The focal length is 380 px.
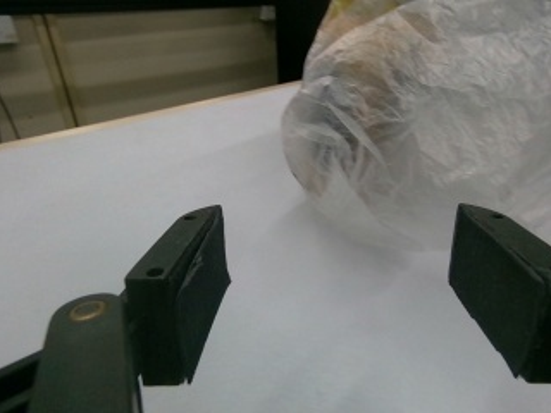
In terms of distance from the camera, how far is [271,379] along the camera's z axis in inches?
7.03

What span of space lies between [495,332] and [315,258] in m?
0.170

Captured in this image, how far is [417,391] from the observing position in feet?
0.563

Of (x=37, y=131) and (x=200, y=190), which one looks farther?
(x=37, y=131)

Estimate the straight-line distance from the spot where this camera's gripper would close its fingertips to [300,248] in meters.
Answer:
0.148

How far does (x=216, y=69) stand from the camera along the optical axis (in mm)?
1838

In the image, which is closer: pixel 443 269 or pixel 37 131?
pixel 443 269

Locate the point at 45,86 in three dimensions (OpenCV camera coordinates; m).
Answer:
(-0.793, -0.415, 1.350)

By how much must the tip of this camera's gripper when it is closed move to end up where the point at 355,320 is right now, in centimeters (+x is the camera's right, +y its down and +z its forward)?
(2.7, 5.6, 9.3)

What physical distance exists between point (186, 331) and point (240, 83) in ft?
6.633

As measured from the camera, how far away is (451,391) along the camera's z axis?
17.1 centimetres

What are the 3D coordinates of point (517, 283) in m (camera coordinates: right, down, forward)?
(0.049, 0.016, 0.072)

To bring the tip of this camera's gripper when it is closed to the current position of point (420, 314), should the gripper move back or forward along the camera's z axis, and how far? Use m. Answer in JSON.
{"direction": "forward", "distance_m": 0.096}

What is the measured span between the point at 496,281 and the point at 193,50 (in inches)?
72.10

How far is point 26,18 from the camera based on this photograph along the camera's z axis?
1.236m

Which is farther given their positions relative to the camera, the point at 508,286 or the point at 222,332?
the point at 222,332

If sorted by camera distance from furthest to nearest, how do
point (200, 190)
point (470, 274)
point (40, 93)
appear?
point (40, 93)
point (200, 190)
point (470, 274)

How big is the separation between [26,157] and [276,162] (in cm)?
24.0

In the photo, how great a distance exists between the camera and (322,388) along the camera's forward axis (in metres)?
0.175

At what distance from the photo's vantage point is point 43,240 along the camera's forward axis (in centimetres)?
26.8

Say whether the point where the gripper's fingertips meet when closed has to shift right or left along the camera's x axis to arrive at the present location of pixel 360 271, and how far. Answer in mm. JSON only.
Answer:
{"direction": "right", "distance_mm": 37}

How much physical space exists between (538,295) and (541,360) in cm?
1.4

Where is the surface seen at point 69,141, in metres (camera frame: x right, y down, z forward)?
(-0.214, -0.067, 0.405)

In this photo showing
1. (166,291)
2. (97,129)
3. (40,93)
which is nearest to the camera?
(166,291)

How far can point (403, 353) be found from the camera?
0.188 meters

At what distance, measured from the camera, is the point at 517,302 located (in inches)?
2.85

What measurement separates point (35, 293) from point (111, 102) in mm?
1485
